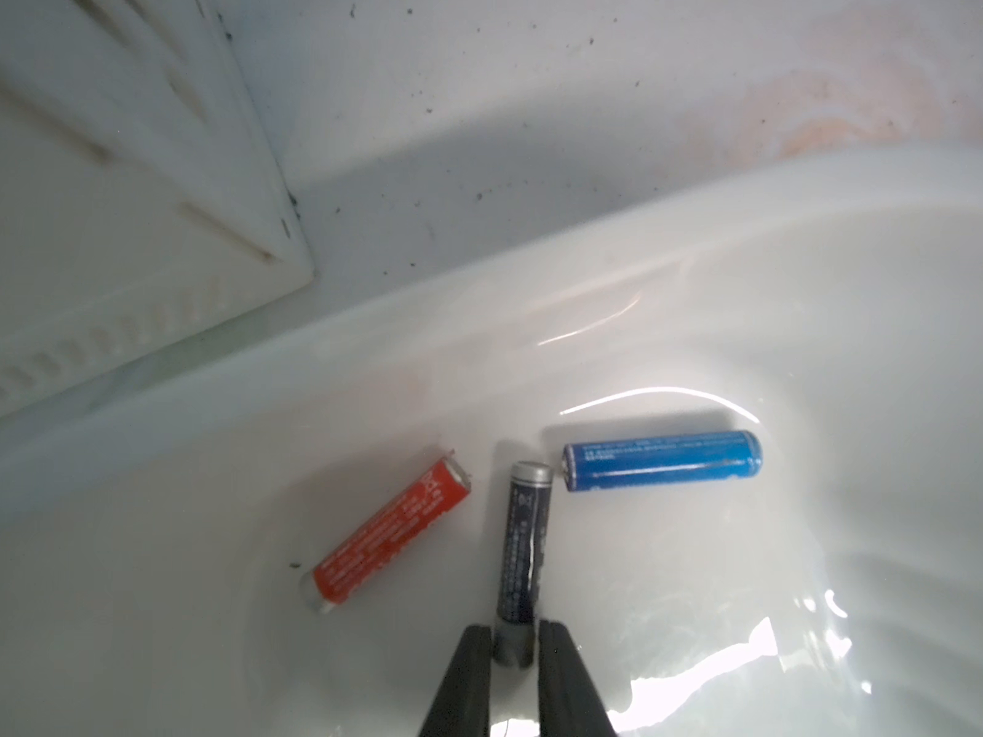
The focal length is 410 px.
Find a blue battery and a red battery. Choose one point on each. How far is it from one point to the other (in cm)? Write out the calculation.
Blue battery: pixel (664, 459), depth ≈ 8.9 cm
Red battery: pixel (438, 490), depth ≈ 9.0 cm
Difference in the image plane ≈ 4.9 cm
Depth difference = 9.0 - 8.9 = 0.1 cm
Distance = sqrt(difference in the image plane^2 + depth difference^2) = sqrt(4.9^2 + 0.1^2) = 4.9 cm
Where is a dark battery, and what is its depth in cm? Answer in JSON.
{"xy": [533, 475], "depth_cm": 9.1}
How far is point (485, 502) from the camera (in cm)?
9.4
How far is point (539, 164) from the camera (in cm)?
9.7
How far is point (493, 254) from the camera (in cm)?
9.6
